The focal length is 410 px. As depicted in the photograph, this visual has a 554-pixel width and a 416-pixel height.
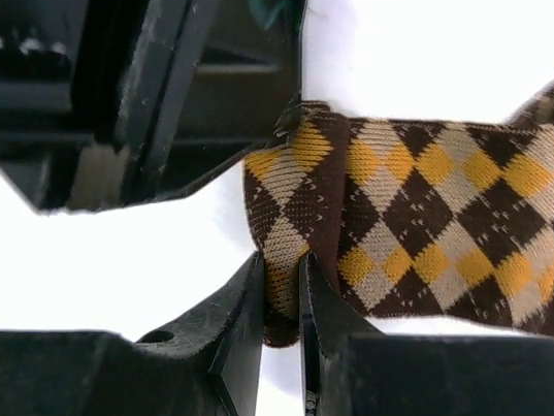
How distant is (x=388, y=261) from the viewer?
151mm

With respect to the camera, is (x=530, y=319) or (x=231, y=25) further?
(x=530, y=319)

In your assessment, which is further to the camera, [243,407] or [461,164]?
[461,164]

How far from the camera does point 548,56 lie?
148mm

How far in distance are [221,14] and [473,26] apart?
0.373ft

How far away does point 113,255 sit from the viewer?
0.161 m

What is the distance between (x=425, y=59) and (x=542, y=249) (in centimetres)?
8.4

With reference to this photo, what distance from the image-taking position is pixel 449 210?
0.151m

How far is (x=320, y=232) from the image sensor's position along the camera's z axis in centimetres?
13.8

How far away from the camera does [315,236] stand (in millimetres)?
137

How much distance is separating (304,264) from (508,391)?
10.0cm

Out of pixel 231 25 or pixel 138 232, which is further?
pixel 138 232

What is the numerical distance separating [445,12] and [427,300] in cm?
10.8

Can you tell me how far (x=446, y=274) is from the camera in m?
0.152

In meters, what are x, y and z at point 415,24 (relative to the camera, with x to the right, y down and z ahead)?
(0.051, -0.068, 0.147)

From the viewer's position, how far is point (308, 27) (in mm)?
148

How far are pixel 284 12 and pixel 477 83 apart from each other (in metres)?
0.094

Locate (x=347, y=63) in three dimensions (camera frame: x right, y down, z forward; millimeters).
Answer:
(26, -53, 149)

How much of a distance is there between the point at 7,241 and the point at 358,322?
0.143 m

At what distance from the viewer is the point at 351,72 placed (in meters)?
0.150

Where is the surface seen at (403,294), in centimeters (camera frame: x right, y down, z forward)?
(4.8, 3.3, 15.2)
